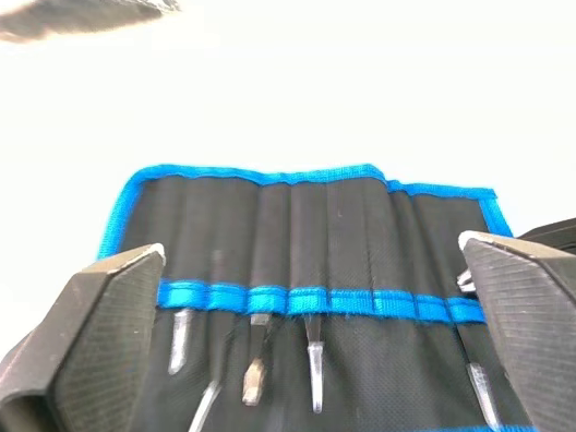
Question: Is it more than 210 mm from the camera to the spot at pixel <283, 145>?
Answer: Yes.

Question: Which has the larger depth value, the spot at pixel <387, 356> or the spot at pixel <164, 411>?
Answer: The spot at pixel <387, 356>.

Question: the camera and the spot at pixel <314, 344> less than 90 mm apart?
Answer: No.

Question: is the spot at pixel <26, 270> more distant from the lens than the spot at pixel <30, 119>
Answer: No.

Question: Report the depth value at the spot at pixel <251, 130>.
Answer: 275 mm.

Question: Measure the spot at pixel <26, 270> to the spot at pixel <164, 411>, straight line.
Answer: 93 mm.

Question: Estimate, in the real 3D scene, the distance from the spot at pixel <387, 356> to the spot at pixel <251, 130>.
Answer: 159 mm.

